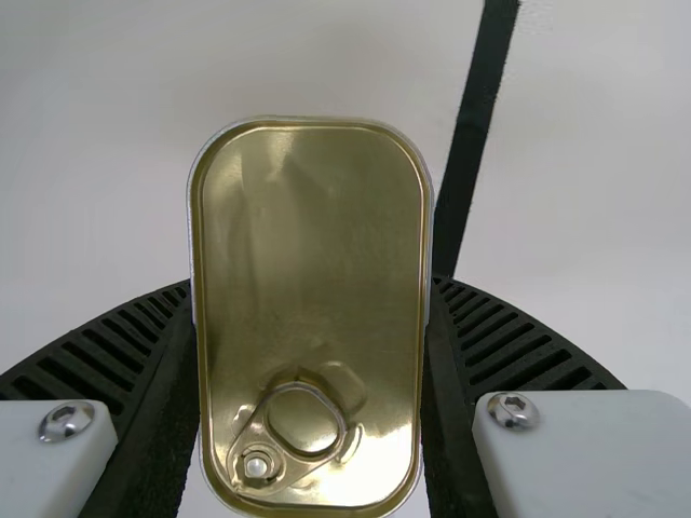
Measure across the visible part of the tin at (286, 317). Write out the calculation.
Physical size ≈ 5.2 cm
Opposite edges: (193, 317), (425, 317)
Size in pixels = 425 - 193 = 232 px
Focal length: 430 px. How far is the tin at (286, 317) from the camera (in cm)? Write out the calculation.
Distance from the camera = focal length × physical size / size in pixels = 430 × 5.2 / 232 = 9.6 cm
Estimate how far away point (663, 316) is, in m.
0.24
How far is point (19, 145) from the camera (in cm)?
22.5
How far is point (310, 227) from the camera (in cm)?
9.3
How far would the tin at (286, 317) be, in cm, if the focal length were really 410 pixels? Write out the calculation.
Distance from the camera = focal length × physical size / size in pixels = 410 × 5.2 / 232 = 9.2 cm
